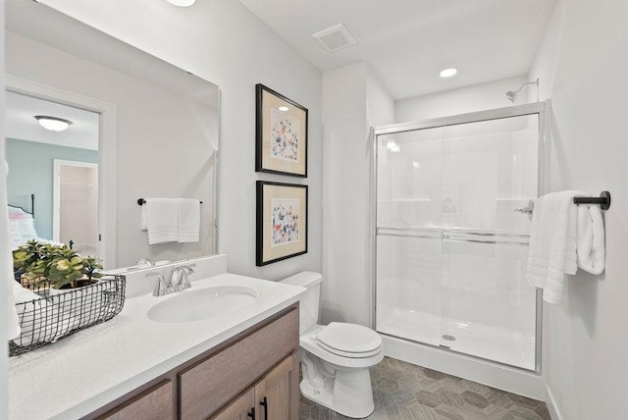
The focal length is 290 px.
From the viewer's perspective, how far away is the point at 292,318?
129 centimetres

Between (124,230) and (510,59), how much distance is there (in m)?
2.99

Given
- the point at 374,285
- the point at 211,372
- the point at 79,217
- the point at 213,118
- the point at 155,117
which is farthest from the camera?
the point at 374,285

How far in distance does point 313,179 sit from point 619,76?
6.08 feet

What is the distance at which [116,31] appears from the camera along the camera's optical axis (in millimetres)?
1174

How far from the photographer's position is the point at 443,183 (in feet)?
7.87

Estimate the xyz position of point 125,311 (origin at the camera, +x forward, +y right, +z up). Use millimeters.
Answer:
(1050, -687, -369)

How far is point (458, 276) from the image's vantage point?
94.7 inches

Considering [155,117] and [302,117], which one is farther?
[302,117]

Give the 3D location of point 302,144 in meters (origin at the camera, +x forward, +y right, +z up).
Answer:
(2.29, -0.09, 0.52)

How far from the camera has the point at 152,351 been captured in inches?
30.3

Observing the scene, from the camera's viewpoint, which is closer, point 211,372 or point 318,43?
point 211,372

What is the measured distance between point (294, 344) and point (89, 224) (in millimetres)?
981

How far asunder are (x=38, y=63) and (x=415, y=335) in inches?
108

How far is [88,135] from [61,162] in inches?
5.7

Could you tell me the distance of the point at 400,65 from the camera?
2486 mm

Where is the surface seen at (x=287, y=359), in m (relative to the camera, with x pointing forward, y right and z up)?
(1.25, -0.12, -0.65)

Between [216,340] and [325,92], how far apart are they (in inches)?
90.5

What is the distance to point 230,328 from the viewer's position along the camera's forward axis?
3.06 feet

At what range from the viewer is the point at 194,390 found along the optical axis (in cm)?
83

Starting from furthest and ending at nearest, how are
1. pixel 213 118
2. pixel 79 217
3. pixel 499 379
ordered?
1. pixel 499 379
2. pixel 213 118
3. pixel 79 217

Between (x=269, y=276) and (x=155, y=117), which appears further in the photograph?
(x=269, y=276)

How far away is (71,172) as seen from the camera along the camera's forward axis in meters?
1.06
